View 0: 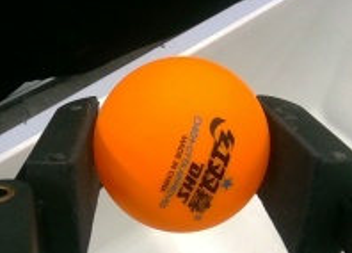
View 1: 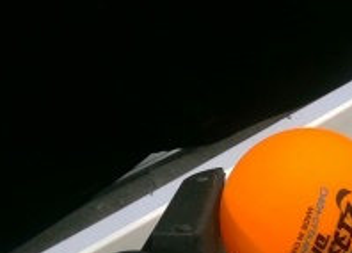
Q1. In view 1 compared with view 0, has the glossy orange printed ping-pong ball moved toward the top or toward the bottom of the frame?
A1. toward the bottom

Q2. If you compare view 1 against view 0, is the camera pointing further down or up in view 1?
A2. up

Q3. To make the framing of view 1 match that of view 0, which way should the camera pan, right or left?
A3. right

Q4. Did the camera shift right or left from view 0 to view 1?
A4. left

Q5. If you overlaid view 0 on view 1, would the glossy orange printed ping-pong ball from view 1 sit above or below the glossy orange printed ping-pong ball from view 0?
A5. below

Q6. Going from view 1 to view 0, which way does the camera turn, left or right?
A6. right

